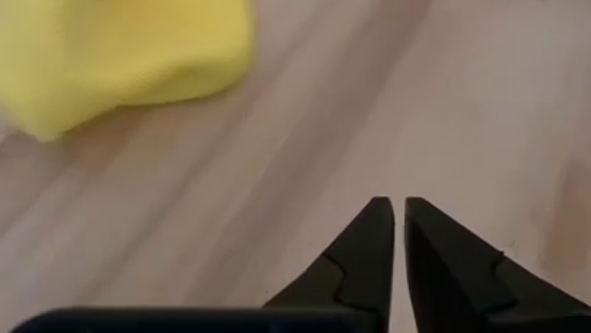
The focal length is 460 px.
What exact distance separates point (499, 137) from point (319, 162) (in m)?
0.10

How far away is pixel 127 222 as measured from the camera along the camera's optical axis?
191mm

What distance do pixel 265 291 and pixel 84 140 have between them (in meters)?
0.10

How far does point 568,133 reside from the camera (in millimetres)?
242

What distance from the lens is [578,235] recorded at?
219 mm

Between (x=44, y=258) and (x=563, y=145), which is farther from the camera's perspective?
(x=563, y=145)

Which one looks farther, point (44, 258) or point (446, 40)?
point (446, 40)

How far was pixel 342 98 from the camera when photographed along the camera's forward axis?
0.23 meters

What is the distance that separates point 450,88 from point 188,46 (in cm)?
13.6

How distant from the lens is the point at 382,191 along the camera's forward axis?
213 millimetres

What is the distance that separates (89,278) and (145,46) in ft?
0.29

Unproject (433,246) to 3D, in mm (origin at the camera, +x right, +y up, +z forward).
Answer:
(24, -14, 77)

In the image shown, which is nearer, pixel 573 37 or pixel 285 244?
pixel 285 244

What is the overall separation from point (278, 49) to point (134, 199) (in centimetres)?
9.8

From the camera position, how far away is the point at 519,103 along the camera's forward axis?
0.800 feet

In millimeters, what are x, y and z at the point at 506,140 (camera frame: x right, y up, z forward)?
(113, 14, 233)

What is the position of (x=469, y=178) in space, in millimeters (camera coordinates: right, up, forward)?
(87, -6, 222)

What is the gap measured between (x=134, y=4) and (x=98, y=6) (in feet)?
0.06

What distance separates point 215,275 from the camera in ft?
0.62

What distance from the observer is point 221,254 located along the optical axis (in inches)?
7.57

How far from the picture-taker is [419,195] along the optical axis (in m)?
0.21
